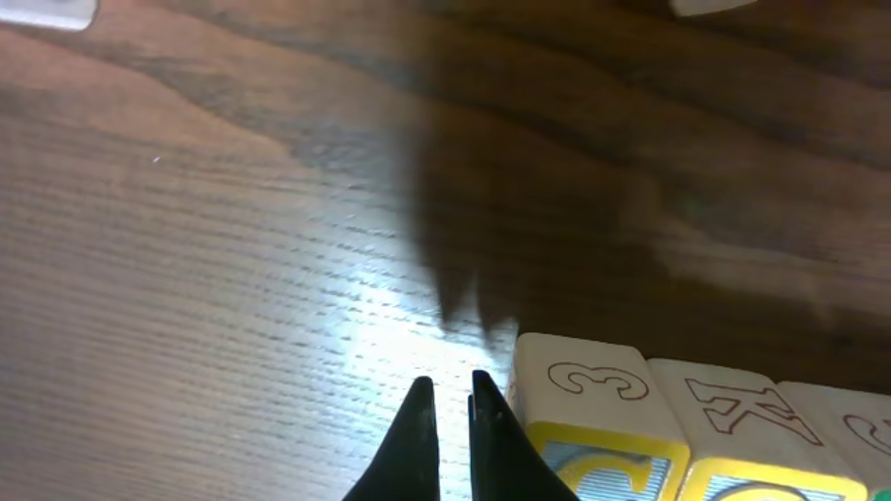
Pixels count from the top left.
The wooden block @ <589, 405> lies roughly 30 millimeters from the fingertips.
